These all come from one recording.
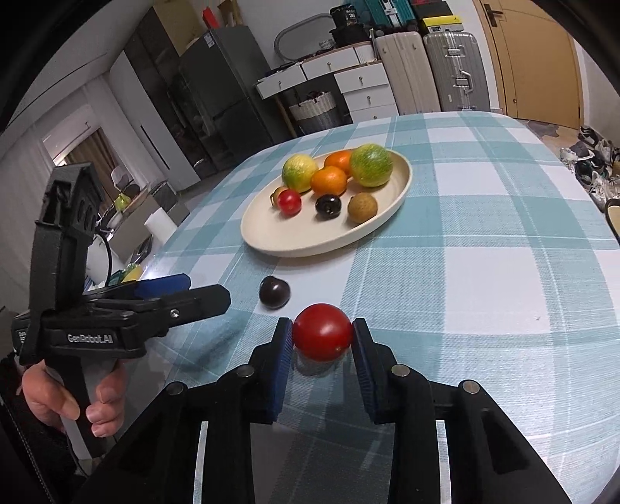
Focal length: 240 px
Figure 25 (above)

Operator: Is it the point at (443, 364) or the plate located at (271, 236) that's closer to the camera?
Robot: The point at (443, 364).
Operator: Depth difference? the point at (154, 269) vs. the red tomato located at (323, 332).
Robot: About 0.268 metres.
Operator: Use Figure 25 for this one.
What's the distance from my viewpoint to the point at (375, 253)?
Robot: About 0.202 metres.
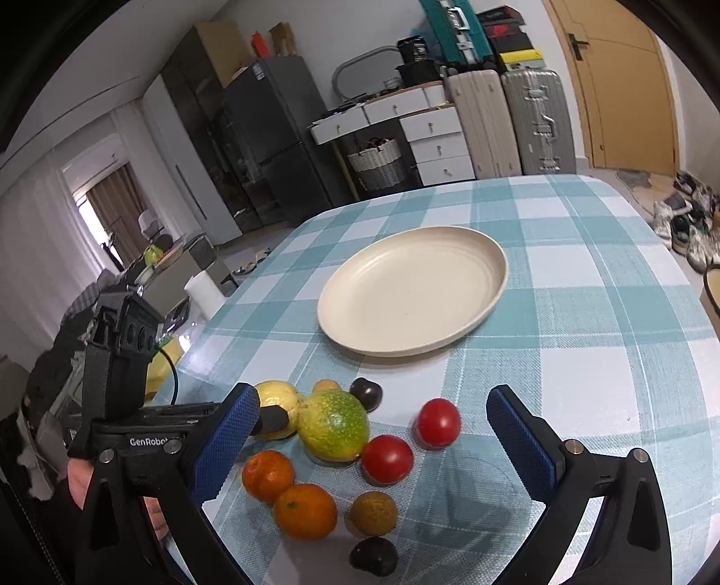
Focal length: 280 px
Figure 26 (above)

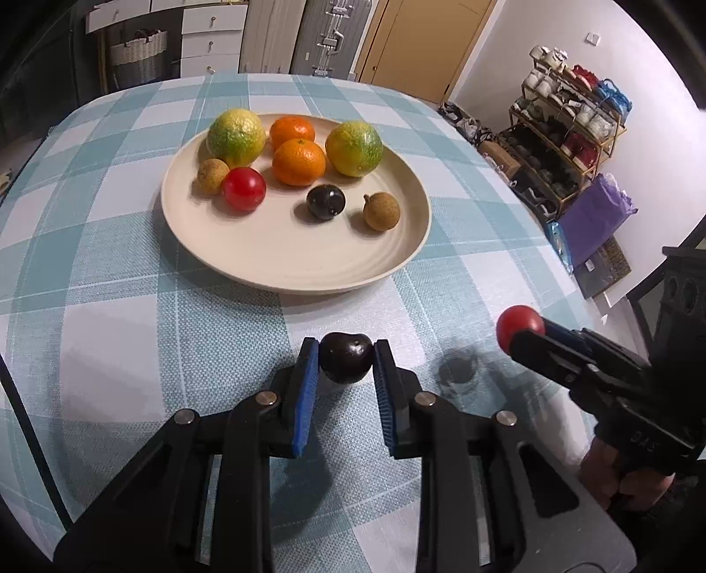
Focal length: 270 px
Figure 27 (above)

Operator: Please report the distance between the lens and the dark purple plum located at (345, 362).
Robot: About 0.128 metres.
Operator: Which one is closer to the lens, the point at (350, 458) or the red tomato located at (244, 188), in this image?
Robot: The point at (350, 458).
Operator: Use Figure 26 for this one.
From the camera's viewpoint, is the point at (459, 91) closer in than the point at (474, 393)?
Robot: No.
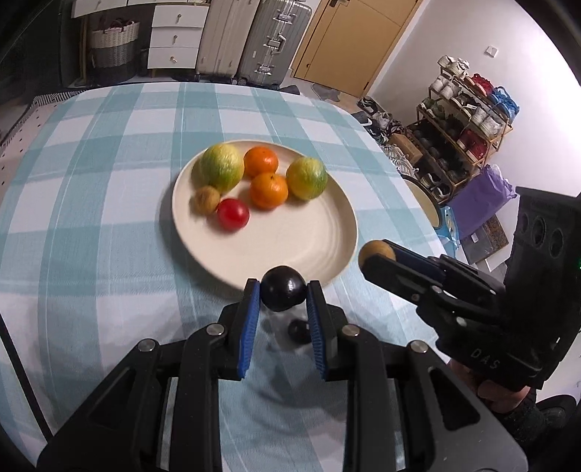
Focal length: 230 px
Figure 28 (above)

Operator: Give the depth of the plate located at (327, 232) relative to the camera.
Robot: About 0.292 metres.
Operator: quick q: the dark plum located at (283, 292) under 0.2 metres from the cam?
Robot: Yes.
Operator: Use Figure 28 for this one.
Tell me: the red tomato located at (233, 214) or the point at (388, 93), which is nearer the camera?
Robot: The red tomato located at (233, 214).
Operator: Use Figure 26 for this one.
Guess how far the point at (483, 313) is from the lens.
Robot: About 0.213 metres.
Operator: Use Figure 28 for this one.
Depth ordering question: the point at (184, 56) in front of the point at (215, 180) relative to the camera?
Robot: No.
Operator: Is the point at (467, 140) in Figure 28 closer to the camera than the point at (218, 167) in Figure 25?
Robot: Yes.
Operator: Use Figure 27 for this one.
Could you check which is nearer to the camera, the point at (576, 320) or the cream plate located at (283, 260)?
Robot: The cream plate located at (283, 260).
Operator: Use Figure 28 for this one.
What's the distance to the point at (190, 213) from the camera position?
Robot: About 0.234 metres.
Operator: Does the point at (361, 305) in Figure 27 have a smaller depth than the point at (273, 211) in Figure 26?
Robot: Yes.
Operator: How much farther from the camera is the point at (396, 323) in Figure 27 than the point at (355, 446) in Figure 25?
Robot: 0.076 metres.
